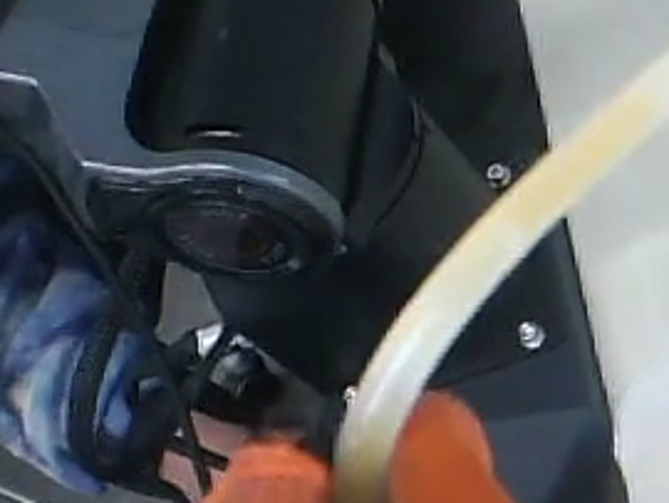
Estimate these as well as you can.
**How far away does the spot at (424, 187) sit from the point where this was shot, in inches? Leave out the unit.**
15.1

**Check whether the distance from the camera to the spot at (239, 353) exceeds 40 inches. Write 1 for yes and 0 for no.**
0

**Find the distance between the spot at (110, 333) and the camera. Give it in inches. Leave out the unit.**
16.2

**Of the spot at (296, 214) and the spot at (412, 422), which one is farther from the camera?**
spot at (296, 214)

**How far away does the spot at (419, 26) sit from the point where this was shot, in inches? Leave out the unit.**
21.7

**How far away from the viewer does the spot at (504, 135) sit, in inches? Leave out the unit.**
19.1

